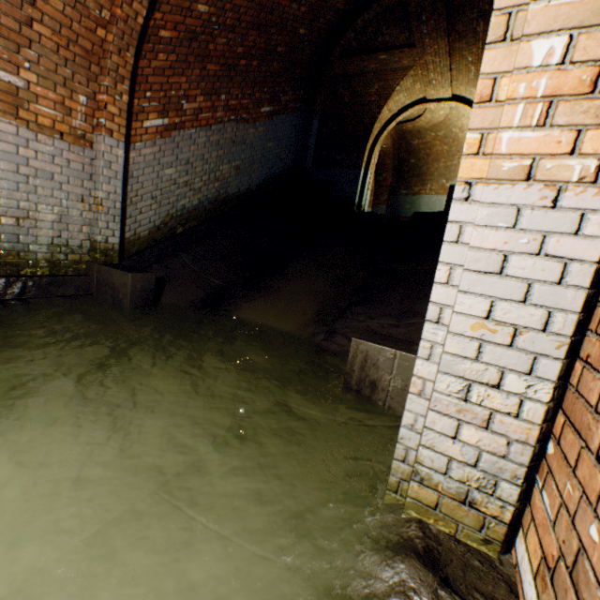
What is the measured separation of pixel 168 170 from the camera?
4.68 m

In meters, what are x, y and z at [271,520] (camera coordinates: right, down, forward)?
(-0.14, 1.08, 1.47)

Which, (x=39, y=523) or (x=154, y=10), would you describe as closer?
(x=39, y=523)

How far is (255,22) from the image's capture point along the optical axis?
16.5 feet

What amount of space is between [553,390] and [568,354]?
5.3 inches

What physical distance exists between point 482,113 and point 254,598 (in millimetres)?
1909

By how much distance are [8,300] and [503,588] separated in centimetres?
451

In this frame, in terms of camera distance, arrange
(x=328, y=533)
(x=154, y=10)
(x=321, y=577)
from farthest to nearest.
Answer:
(x=154, y=10), (x=328, y=533), (x=321, y=577)

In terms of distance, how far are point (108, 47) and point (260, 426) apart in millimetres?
4414

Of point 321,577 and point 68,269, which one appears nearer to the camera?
point 321,577

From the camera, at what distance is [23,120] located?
3121 mm

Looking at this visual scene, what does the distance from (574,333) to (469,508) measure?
77 centimetres

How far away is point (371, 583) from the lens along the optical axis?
1047mm

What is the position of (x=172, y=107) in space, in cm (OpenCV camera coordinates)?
(-190, -287, 446)

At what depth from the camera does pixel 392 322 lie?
11.2 feet

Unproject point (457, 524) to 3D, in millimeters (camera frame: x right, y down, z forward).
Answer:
(634, 900, 1203)

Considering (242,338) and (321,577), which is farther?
(242,338)

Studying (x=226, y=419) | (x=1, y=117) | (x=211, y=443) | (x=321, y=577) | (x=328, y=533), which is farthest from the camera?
(x=1, y=117)

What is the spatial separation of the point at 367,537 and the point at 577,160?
155 cm

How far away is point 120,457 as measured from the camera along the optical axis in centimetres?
197

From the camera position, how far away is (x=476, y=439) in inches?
45.1

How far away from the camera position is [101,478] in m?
1.79

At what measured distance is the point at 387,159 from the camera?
1496 centimetres
